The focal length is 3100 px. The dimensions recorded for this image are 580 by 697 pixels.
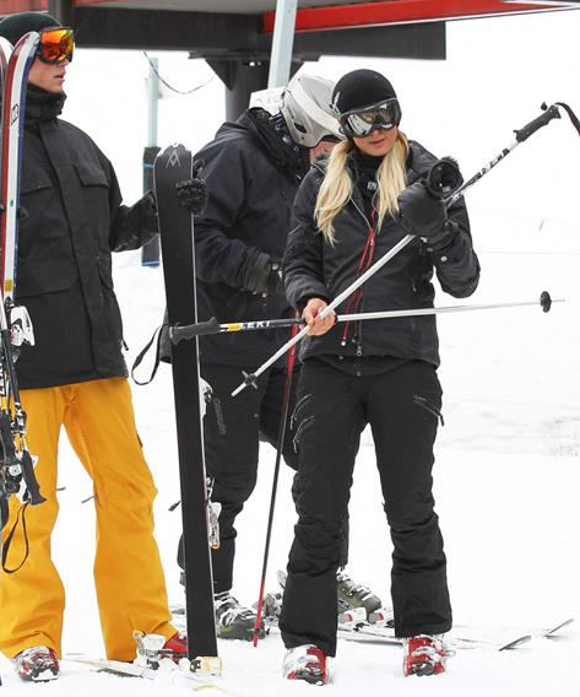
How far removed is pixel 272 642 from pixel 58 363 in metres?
1.43

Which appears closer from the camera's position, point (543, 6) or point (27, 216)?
point (27, 216)

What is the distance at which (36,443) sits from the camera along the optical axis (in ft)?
26.9

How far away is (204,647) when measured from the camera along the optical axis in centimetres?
808

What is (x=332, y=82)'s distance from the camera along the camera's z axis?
30.0 ft

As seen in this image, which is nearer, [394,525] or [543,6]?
[394,525]

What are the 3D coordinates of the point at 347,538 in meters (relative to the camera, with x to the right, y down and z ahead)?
(0.19, 0.61, 10.03)

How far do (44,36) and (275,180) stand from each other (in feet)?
5.07

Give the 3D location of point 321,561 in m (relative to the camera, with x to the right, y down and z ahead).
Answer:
(0.08, 0.56, 8.15)

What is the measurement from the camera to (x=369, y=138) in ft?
26.5

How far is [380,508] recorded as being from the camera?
1405cm

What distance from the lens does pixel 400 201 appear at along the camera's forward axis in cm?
758

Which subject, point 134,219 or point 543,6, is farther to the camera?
point 543,6

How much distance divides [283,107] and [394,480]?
1537 millimetres

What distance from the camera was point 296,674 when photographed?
7954 mm

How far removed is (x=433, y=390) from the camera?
26.6 feet

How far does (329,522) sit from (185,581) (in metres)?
0.42

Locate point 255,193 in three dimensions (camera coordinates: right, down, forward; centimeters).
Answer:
(-10, -46, 926)

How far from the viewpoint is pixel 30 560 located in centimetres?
818

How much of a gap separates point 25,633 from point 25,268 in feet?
3.16

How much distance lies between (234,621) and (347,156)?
1803 mm
